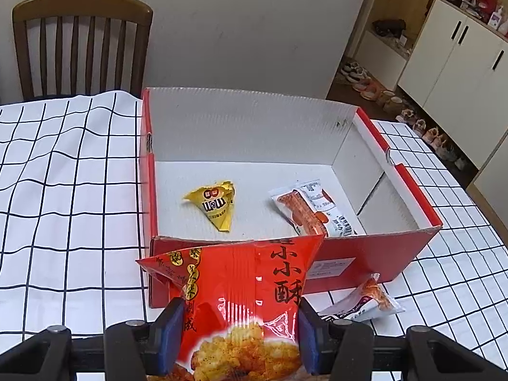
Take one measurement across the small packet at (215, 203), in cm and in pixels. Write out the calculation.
Actual span ≈ 4.4 cm
Edge pixels: (205, 215), (233, 184)
Span in pixels = √((233 - 205)² + (215 - 184)²) = 42 px
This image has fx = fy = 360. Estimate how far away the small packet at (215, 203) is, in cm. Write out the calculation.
Distance = focal length × actual span / span in pixels = 360 × 4.4 / 42 = 37.7 cm
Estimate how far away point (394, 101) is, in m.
2.356
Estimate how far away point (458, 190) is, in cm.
56.9
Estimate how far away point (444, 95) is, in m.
2.032
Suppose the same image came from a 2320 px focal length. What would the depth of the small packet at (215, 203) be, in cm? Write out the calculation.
Distance = focal length × actual span / span in pixels = 2320 × 4.4 / 42 = 243.0 cm
